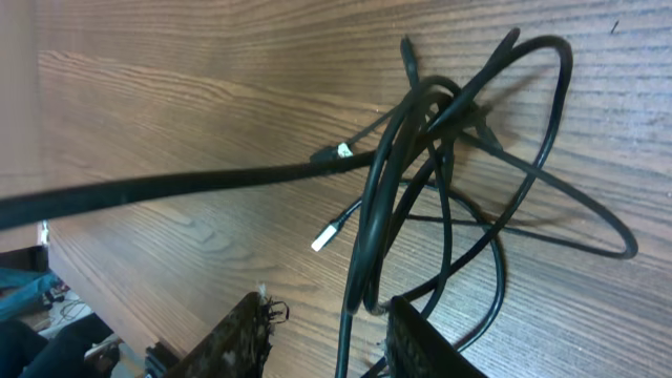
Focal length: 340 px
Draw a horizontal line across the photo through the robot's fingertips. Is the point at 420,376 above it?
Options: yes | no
no

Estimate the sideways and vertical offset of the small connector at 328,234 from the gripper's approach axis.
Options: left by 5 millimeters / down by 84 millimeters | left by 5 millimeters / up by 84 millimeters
left by 5 millimeters / down by 84 millimeters

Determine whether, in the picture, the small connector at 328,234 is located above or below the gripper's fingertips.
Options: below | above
above

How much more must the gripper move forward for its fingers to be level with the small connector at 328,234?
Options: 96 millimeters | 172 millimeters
172 millimeters

